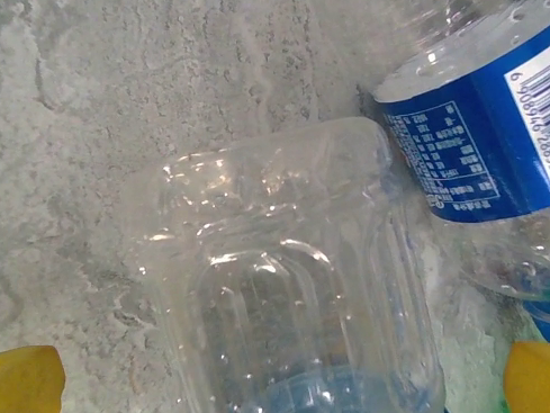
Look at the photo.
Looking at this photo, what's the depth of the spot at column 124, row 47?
4.8 in from the camera.
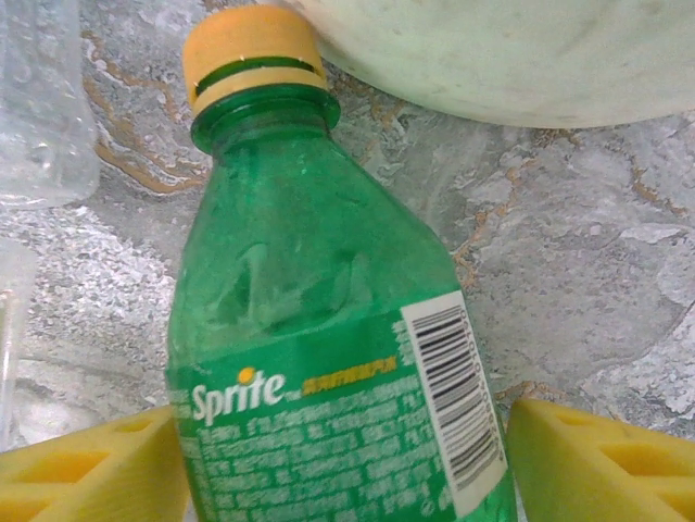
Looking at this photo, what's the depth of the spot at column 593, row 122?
4.0 in from the camera.
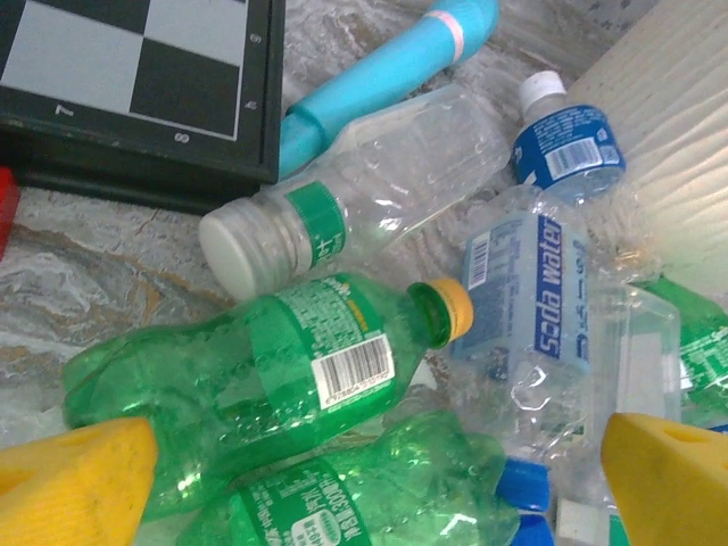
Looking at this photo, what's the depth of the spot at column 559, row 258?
9.0 in from the camera.
